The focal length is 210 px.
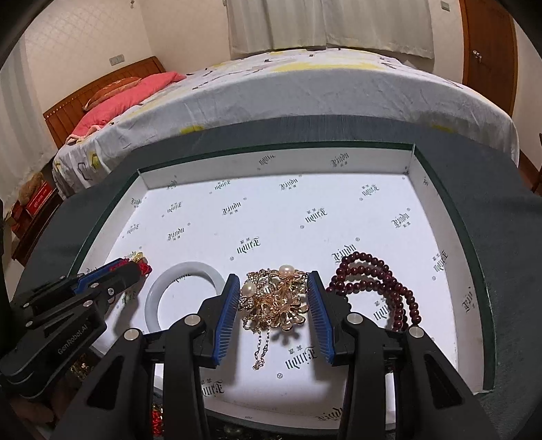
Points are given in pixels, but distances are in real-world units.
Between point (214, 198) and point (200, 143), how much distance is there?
216 millimetres

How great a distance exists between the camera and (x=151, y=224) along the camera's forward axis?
7.99 inches

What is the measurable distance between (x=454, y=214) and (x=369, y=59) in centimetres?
73.3

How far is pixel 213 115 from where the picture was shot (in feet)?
1.405

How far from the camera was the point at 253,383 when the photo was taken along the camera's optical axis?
0.304 ft

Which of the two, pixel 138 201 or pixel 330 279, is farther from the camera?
pixel 138 201

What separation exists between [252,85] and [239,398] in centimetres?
47.5

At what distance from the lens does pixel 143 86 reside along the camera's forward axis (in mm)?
998

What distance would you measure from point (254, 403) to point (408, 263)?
0.438 ft

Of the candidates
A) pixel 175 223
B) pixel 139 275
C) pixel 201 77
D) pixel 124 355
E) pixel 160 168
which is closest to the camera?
pixel 124 355

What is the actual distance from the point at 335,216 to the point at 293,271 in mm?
64

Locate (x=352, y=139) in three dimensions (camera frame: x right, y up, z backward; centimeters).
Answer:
(11.7, 11.8, -27.5)

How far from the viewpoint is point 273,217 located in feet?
0.576

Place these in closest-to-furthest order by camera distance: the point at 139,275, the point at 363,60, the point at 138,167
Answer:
the point at 139,275 → the point at 138,167 → the point at 363,60

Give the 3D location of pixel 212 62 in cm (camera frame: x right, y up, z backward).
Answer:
(-53.4, 143.9, -148.2)

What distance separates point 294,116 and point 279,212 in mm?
275

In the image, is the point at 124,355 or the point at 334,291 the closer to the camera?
the point at 124,355

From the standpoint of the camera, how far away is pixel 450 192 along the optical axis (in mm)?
161

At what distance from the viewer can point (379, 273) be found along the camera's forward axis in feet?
0.382

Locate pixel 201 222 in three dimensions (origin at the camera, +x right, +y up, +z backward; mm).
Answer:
(-64, -2, -188)

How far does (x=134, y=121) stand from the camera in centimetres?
49.4

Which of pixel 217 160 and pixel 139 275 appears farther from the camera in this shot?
pixel 217 160

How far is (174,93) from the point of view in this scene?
588mm
